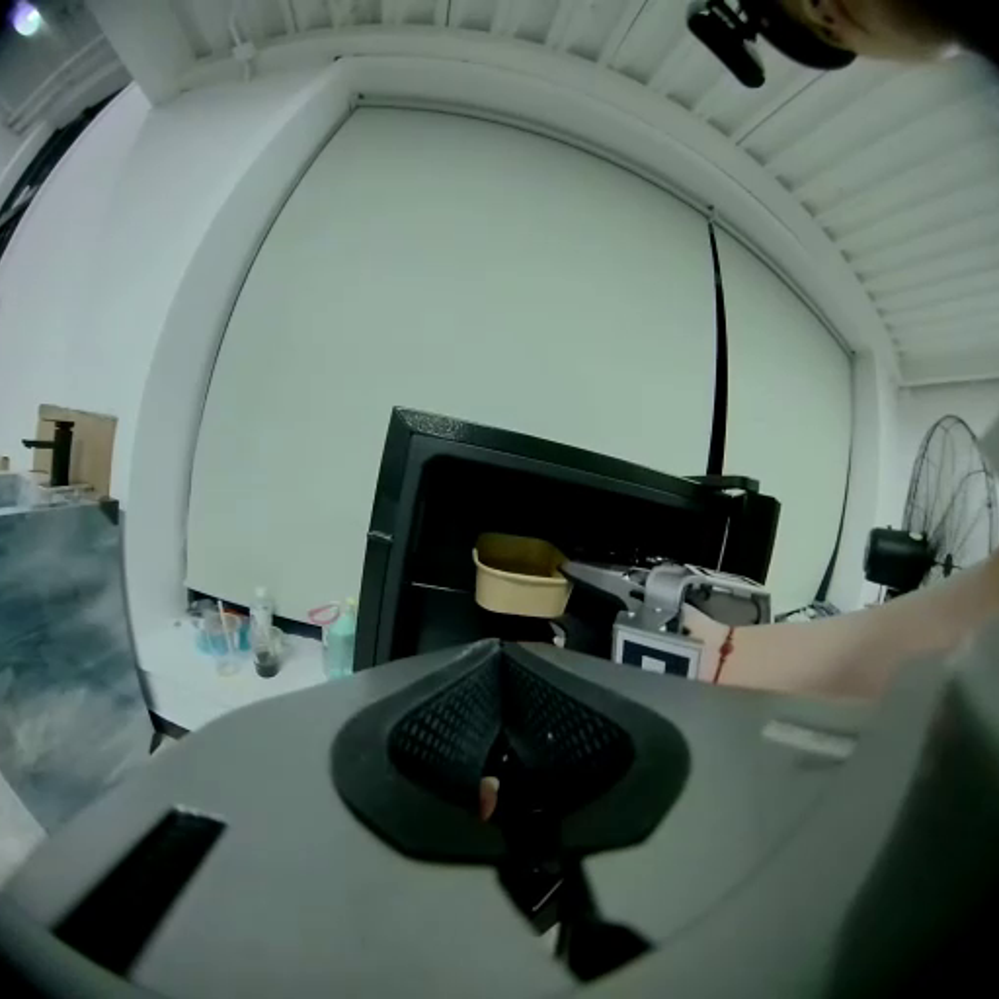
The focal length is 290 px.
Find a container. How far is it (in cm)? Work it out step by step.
Location: (521, 580)
Edges: (476, 570), (569, 582)
Apparent size = √((569 - 476)² + (582 - 570)²) = 94 px
Physical size ≈ 10.0 cm
Distance from the camera = focal length × physical size / apparent size = 290 × 10.0 / 94 = 30.9 cm
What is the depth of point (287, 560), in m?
0.75
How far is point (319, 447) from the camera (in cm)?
75.1
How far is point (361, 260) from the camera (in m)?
0.73
